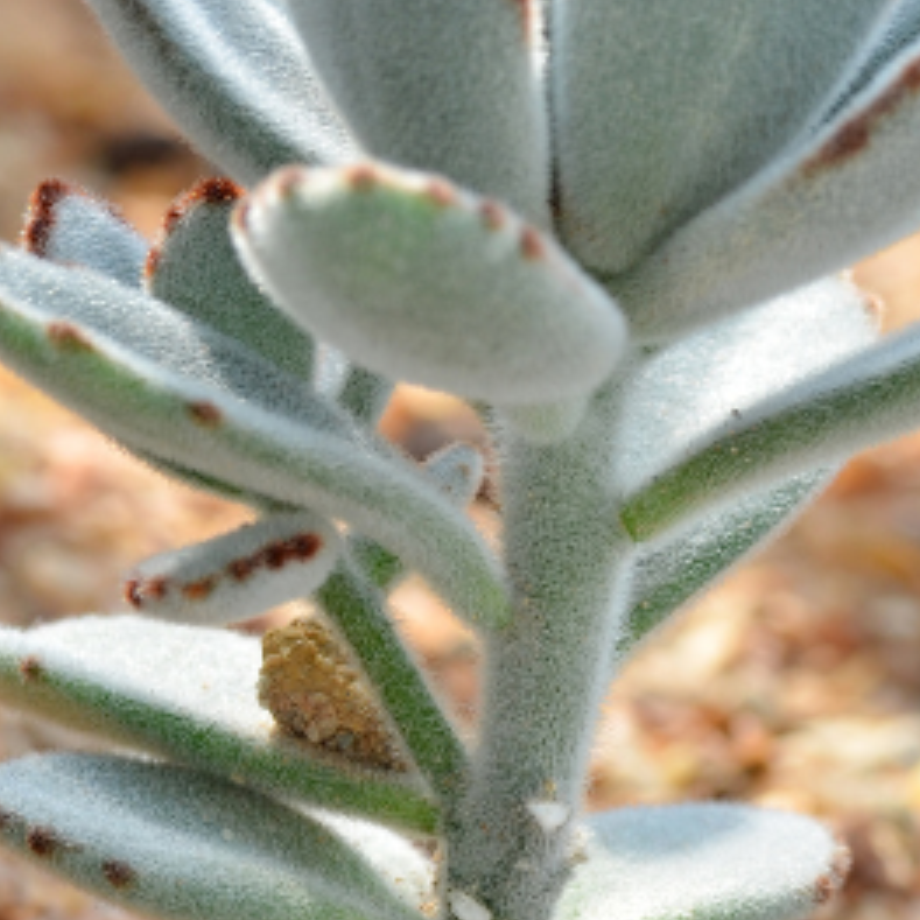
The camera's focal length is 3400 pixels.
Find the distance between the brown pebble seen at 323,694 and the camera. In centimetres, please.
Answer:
Its depth is about 30.9cm.
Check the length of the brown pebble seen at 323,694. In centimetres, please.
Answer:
About 1.6cm.
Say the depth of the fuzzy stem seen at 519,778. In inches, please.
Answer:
It's about 11.8in away.
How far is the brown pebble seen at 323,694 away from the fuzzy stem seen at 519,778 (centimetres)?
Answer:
Somewhere around 2.1cm.
